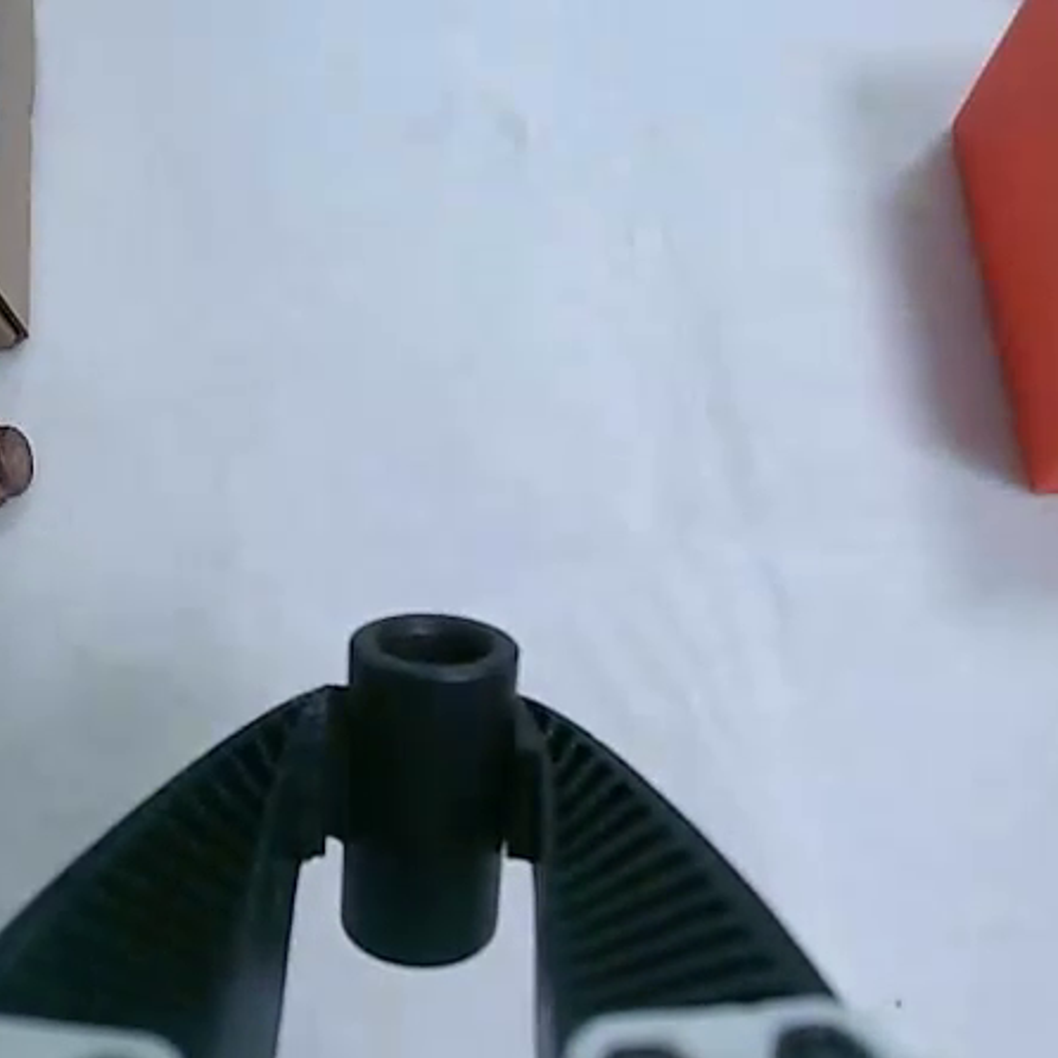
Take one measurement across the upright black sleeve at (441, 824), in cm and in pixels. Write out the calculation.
Physical size ≈ 4.3 cm
Edge pixels: (441, 615), (441, 964)
Size in the image = 964 − 615 = 349 px
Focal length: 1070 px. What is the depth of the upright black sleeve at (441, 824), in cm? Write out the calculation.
Depth = focal length × physical size ÷ size in the image = 1070 × 4.3 ÷ 349 = 13.2 cm
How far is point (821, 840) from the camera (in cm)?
21.2
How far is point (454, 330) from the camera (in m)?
0.252
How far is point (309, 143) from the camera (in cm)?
27.1
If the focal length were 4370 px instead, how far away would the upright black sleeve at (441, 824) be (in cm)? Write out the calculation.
Depth = focal length × physical size ÷ size in the image = 4370 × 4.3 ÷ 349 = 53.8 cm
